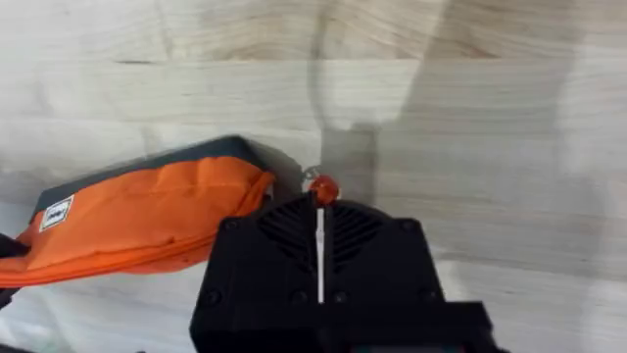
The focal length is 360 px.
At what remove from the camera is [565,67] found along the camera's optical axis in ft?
0.632

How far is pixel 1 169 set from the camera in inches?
13.19

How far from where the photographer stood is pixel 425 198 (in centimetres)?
24.3

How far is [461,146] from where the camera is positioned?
0.731 feet

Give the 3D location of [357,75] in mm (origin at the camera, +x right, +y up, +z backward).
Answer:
(24, 59, -221)

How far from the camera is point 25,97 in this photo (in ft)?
0.957

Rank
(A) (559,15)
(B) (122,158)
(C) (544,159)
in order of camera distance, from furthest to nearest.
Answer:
(B) (122,158) → (C) (544,159) → (A) (559,15)

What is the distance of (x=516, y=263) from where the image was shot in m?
0.245

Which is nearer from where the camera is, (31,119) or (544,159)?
(544,159)

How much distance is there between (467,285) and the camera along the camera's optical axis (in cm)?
26.3

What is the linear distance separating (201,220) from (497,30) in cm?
20.2

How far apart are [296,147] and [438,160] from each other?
95 millimetres

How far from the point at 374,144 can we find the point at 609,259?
6.55 inches

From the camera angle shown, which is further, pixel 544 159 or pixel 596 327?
pixel 596 327

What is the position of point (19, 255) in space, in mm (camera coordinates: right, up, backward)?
(-208, -59, -249)

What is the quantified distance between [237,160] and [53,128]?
0.580ft

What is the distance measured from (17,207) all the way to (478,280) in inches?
16.74

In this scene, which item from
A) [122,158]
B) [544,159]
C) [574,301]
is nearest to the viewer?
[544,159]

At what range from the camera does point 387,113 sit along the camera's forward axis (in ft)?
0.740

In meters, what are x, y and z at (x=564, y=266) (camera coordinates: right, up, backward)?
(0.164, -0.063, -0.237)

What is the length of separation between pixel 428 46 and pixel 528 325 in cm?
21.4

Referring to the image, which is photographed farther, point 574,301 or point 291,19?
point 574,301

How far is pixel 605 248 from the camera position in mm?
226
